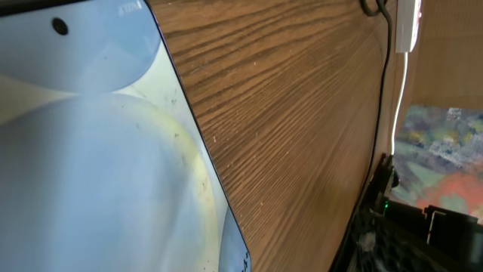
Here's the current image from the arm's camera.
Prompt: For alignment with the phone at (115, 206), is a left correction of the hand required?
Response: yes

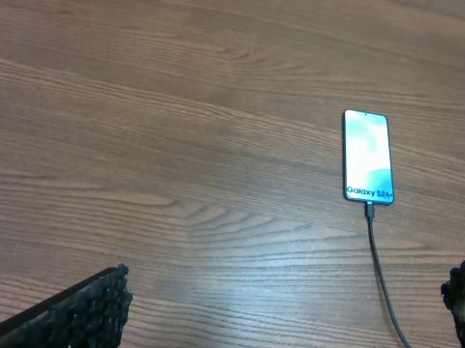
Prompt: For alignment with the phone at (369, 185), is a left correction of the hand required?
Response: no

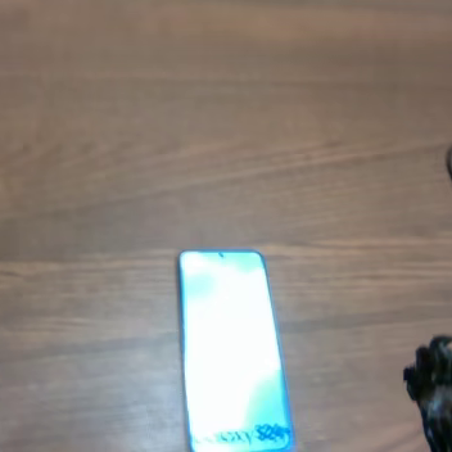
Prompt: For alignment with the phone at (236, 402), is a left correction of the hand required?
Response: no

